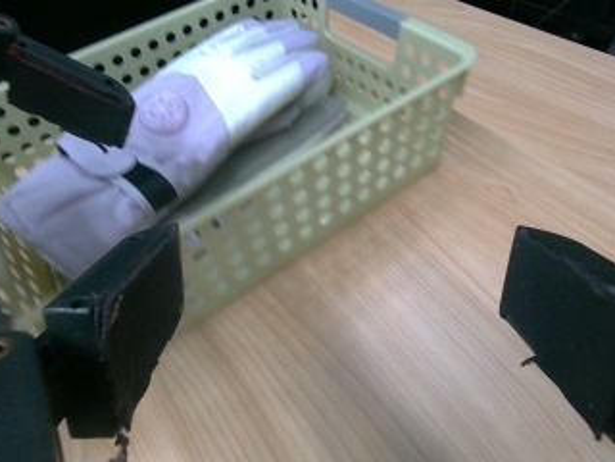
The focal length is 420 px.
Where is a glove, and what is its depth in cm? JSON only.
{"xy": [97, 195], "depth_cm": 22.7}
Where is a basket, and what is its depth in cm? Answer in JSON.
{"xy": [283, 210], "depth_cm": 22.2}
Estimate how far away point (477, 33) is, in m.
0.400
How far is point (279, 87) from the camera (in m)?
0.270
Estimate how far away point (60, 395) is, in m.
0.064
